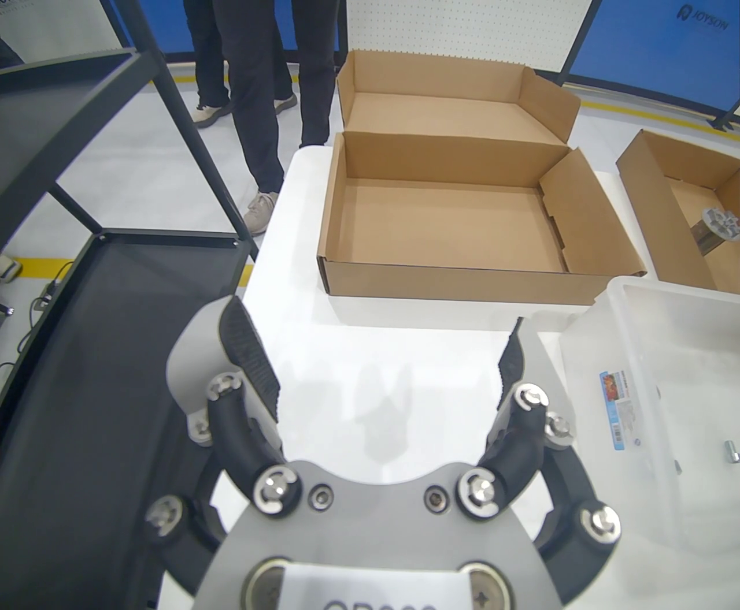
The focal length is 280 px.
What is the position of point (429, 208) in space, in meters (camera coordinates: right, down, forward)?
(0.086, -0.135, 0.374)

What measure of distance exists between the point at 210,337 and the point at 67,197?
659mm

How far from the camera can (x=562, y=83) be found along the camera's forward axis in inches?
67.98

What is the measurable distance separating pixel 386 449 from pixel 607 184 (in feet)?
1.710

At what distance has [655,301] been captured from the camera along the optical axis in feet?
0.745

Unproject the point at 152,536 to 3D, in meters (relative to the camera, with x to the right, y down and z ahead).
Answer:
(-0.052, 0.056, 0.062)

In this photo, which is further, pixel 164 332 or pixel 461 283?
pixel 164 332

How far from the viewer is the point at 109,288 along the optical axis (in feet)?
1.795

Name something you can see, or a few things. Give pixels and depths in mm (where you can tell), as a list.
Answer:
- white table [405, 358]: 275 mm
- clear plastic bin [585, 323]

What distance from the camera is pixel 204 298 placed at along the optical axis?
538 mm

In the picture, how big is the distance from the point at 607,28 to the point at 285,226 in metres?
2.542

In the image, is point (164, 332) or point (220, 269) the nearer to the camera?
point (164, 332)

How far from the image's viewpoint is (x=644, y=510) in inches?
6.25

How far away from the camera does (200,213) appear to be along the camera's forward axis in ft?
3.693

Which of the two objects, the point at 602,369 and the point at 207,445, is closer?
the point at 207,445

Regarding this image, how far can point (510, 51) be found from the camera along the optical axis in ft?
5.107

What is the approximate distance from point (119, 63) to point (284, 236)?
0.269 metres

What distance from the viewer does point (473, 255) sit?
34.1cm
